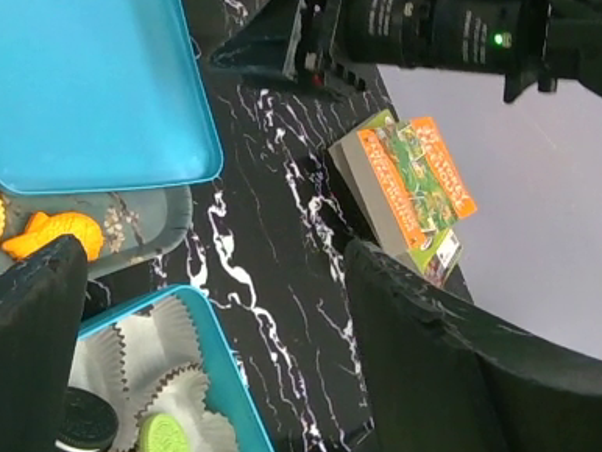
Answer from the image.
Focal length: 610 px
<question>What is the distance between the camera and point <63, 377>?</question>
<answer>12.6 centimetres</answer>
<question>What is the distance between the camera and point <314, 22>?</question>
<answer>38.9 centimetres</answer>
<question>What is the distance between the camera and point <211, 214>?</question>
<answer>49.2 centimetres</answer>
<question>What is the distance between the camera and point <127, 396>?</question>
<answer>35.5 centimetres</answer>
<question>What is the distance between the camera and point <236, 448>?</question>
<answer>40.4 centimetres</answer>
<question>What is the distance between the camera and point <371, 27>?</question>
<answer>37.6 centimetres</answer>
